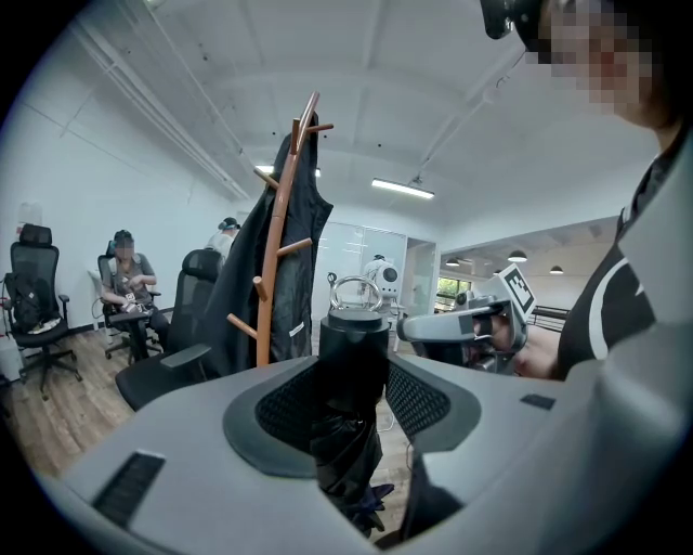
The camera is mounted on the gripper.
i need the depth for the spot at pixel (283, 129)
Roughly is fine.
241cm.
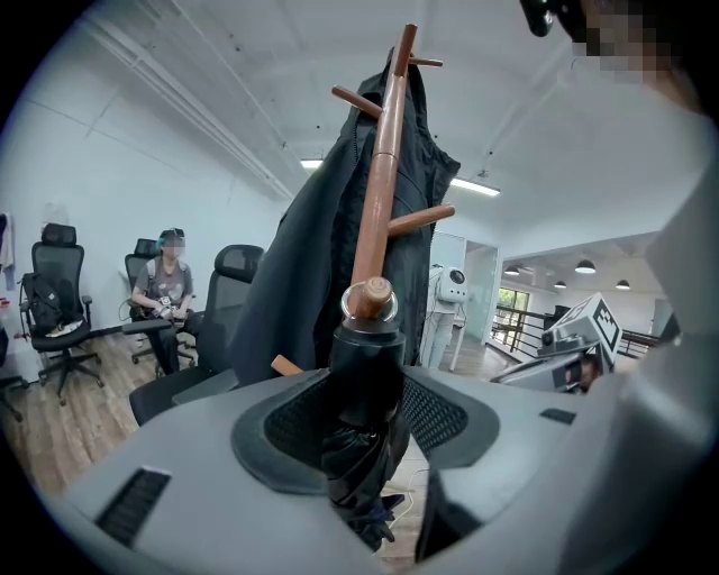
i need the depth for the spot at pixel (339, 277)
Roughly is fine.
22cm.
